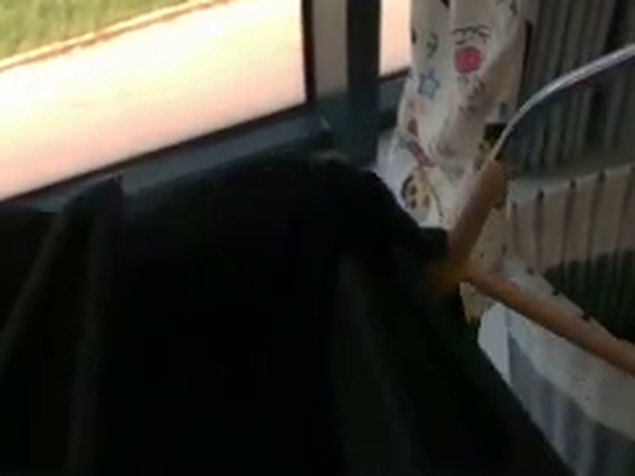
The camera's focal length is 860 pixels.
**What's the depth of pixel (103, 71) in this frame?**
It's 131 cm away.

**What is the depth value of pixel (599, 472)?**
I'd estimate 99 cm.

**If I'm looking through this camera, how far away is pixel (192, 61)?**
I'd say 133 cm.

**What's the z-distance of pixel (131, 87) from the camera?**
133 cm or so.

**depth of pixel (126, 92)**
Looks like 133 cm.

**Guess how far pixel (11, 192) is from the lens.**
Maybe 135 cm.

